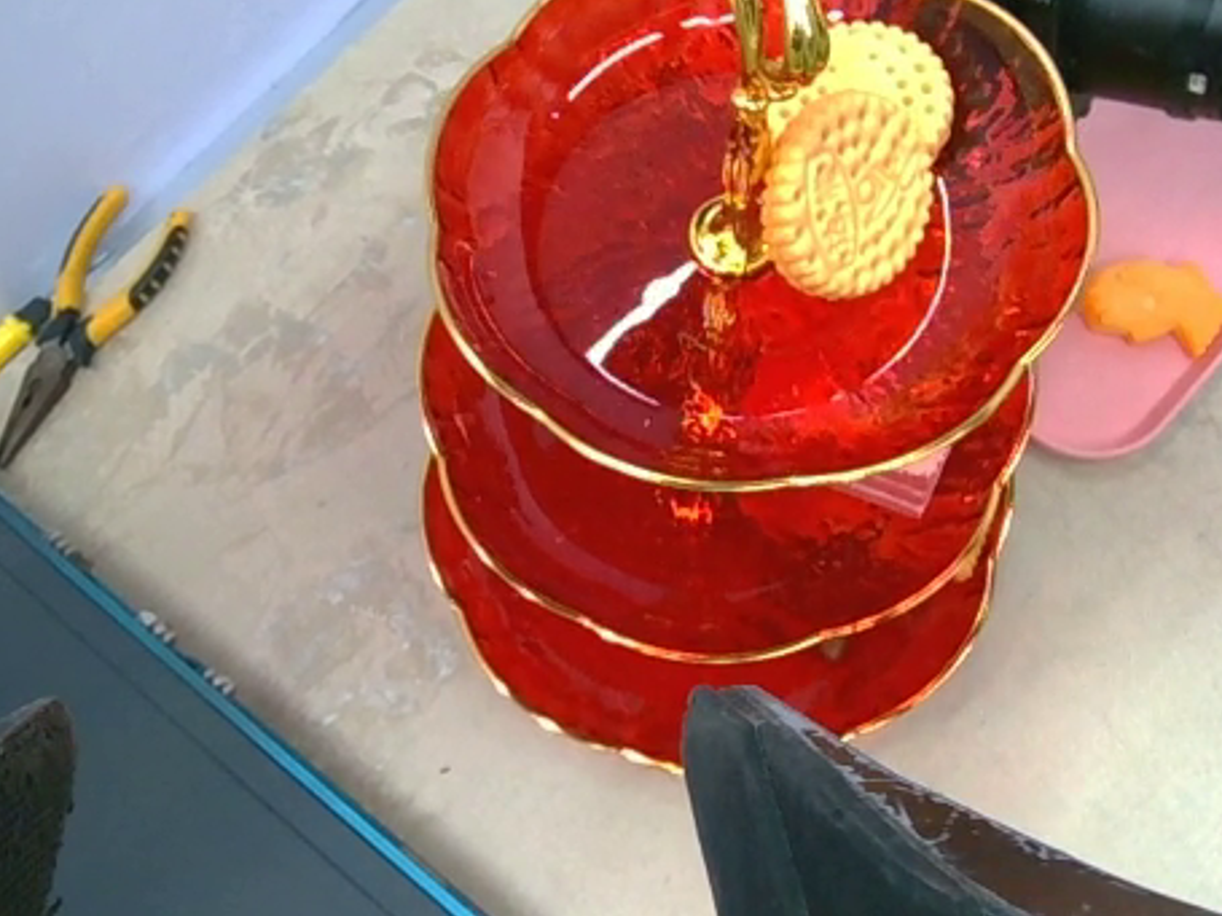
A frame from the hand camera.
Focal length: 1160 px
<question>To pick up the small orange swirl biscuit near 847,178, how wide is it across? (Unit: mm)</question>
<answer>41mm</answer>
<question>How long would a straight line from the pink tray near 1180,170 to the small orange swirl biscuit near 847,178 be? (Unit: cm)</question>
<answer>33.9cm</answer>
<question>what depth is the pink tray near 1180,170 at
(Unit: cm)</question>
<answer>50.9cm</answer>
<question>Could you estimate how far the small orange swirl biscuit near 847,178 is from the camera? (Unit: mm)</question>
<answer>271mm</answer>
